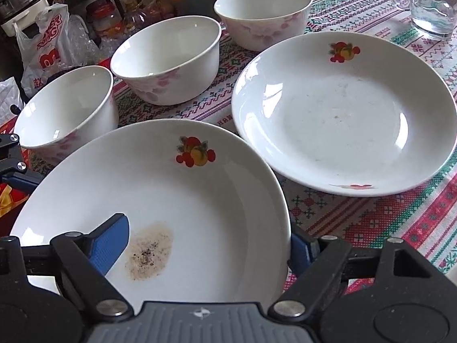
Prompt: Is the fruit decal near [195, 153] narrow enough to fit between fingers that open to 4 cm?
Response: Yes.

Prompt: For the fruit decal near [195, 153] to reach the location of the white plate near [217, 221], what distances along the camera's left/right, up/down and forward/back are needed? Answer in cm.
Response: 1.2 to the right, 3.6 down and 2.4 back

